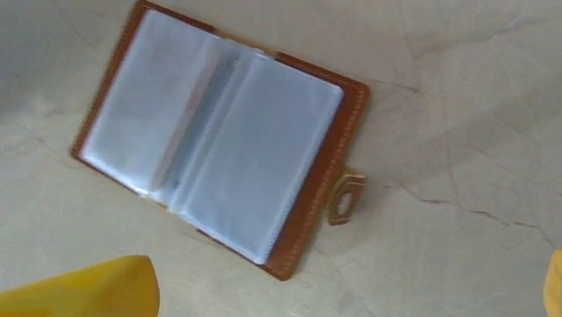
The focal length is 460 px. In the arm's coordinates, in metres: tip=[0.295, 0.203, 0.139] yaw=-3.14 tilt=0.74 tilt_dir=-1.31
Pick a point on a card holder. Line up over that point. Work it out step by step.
Card holder: pixel (220, 133)
Spot straight below the gripper: (413, 247)
Offset right in the image ≈ -0.098 m
Offset up in the image ≈ 0.057 m
Image right, in the arm's axes = (cos(yaw), sin(yaw)) = (cos(-3.14), sin(-3.14)) = (-1.000, -0.002)
Image up, in the arm's axes = (-sin(yaw), cos(yaw)) = (0.002, -1.000)
Move = offset right · image right + offset up · image up = -0.098 · (-1.000, -0.002) + 0.057 · (0.002, -1.000) = (0.098, -0.057) m
New position = tip + move = (0.295, 0.203) + (0.098, -0.057) = (0.393, 0.146) m
Length of the move = √(0.098² + (-0.057)²) = 0.113 m
Lined up to begin with (within 0.02 m)? 0.113 ≥ 0.02, so no
